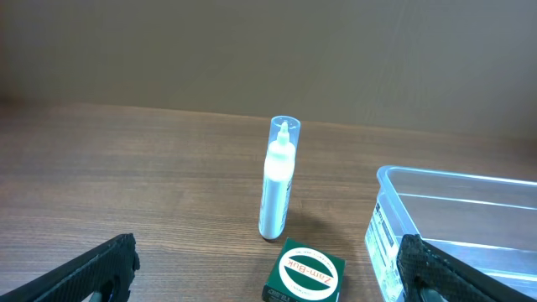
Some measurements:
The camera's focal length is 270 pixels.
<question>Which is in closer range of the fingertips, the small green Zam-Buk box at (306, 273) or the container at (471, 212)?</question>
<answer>The small green Zam-Buk box</answer>
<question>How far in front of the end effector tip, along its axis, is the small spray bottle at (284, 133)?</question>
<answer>18.1 centimetres</answer>
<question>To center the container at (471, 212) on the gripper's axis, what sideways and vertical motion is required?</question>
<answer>Right 23.4 centimetres, down 12.8 centimetres</answer>
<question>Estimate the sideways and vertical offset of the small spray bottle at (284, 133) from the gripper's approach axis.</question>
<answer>Right 1.5 centimetres, down 3.1 centimetres</answer>
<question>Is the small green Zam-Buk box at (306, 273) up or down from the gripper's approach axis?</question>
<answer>Down</answer>
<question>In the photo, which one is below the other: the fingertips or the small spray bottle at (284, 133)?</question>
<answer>The fingertips</answer>
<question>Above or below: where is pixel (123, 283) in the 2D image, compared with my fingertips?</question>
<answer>Below</answer>
